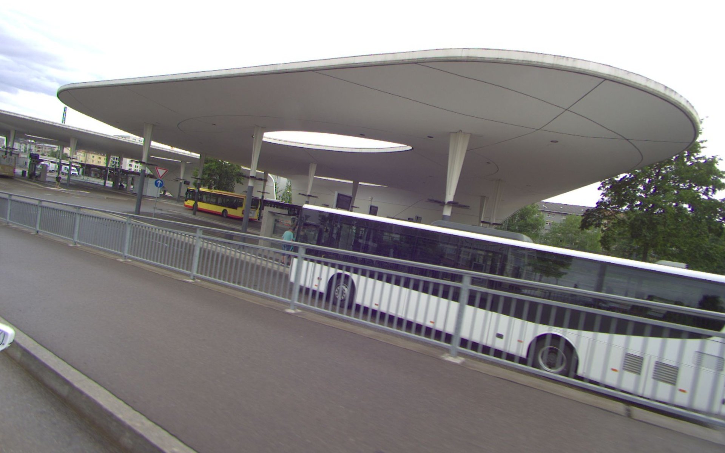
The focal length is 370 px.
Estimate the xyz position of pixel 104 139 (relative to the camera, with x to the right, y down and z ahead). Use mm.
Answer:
(-34314, -12447, 49302)

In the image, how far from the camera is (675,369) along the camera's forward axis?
25.4ft

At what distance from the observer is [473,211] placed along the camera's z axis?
45.2 metres

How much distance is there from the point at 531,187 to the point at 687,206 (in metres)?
7.88

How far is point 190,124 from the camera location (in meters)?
23.5

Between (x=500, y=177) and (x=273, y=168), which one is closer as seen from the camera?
(x=500, y=177)

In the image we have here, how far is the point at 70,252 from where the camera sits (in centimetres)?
853

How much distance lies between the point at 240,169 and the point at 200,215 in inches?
582

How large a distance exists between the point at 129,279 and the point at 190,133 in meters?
23.8

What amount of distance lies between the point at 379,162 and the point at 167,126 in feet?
49.6

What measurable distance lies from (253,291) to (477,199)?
29594 millimetres

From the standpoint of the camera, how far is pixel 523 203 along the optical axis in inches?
1459

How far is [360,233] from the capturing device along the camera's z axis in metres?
15.0

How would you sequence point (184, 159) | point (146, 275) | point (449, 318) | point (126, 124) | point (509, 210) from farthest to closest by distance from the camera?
point (184, 159) → point (509, 210) → point (126, 124) → point (449, 318) → point (146, 275)

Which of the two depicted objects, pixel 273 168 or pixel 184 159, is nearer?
pixel 273 168

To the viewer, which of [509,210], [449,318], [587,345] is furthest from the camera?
[509,210]

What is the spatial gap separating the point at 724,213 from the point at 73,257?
24.3 metres

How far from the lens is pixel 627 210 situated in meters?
22.4

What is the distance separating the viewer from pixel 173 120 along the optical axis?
23219 mm

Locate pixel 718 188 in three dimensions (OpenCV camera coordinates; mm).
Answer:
(16346, -2117, 17215)

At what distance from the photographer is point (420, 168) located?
2545 centimetres

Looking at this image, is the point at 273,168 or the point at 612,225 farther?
the point at 273,168

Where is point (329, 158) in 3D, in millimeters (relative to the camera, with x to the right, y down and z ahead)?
(-2775, -5994, 29681)
